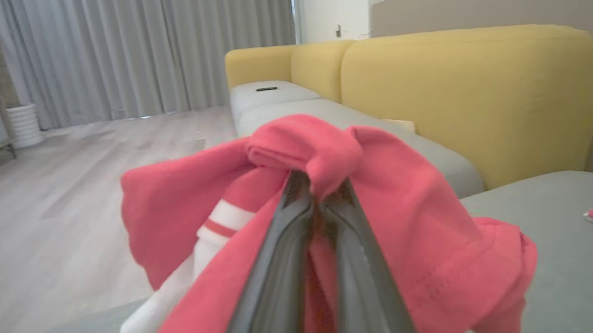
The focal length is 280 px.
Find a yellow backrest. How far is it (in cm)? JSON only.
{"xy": [496, 89], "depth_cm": 71.6}
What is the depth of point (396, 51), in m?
1.15
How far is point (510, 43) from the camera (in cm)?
69.8
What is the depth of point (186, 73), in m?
3.36
